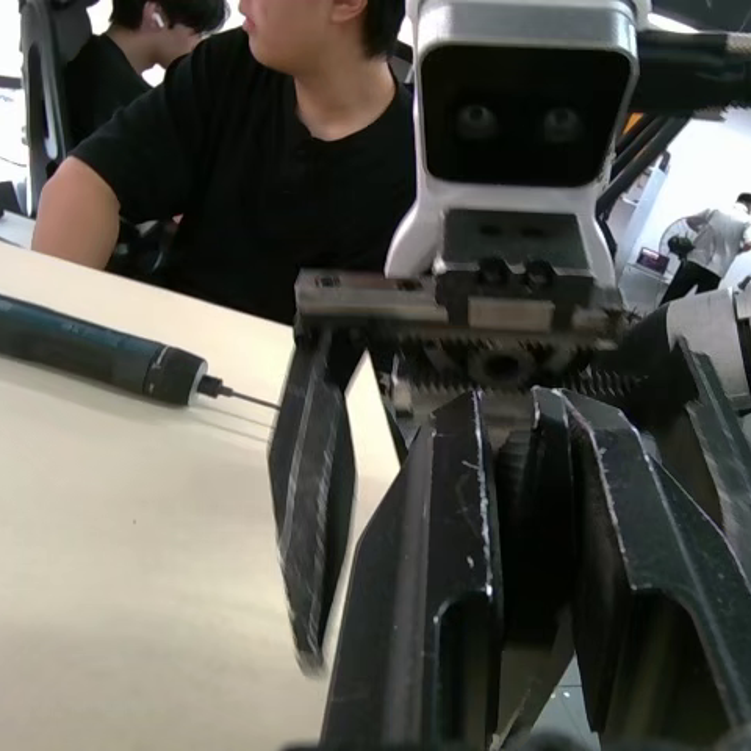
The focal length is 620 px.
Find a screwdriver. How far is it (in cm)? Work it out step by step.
Position in the image: (75, 346)
Endpoints: (109, 385), (125, 332)
Apparent size = √((125 - 109)² + (385 - 332)²) = 55 px
Actual size ≈ 3.8 cm
Distance = focal length · actual size / apparent size = 620 · 3.8 / 55 = 42.8 cm
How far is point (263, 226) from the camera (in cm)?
86.0
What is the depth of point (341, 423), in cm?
12.6
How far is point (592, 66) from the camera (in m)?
0.115
